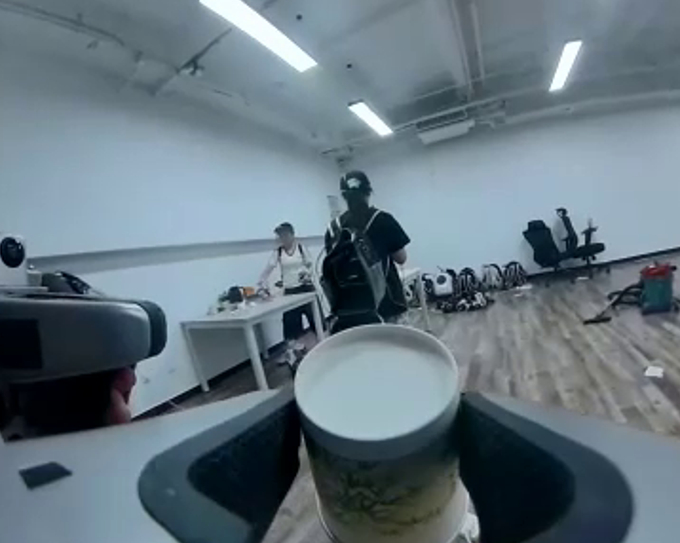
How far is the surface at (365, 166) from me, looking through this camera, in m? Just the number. 5.645
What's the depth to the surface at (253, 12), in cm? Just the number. 155.2
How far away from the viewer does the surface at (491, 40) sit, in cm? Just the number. 284.3
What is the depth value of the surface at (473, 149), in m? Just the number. 4.561
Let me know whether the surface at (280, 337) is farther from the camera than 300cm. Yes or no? Yes
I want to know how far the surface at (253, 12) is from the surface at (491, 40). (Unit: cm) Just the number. 319.8
